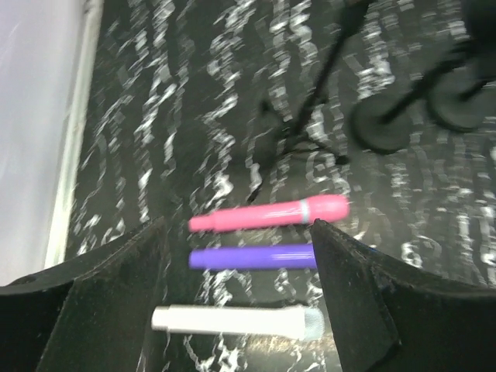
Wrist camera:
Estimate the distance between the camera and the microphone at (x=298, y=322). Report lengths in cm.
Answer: 40.7 centimeters
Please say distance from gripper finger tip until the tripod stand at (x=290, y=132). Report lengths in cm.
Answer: 38.0 centimeters
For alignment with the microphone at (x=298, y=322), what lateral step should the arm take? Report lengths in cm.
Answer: 7.8 centimeters to the right
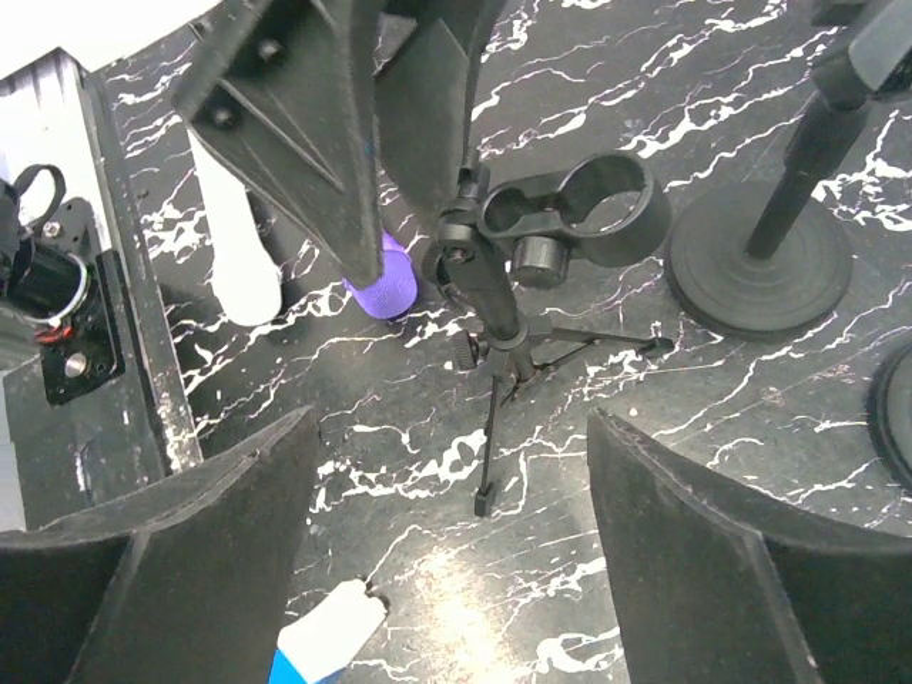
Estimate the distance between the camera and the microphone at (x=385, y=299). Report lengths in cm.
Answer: 38.0 centimeters
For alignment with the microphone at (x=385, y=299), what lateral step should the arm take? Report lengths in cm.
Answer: 4.7 centimeters to the left
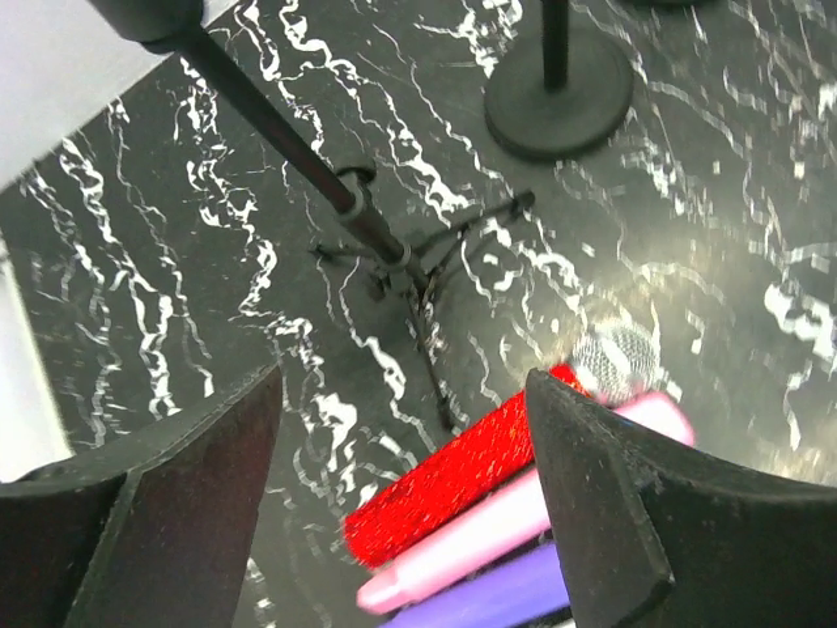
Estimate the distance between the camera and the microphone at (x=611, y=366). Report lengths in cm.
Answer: 29.7 centimeters
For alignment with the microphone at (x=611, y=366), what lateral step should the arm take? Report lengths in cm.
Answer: 12.0 centimeters to the right
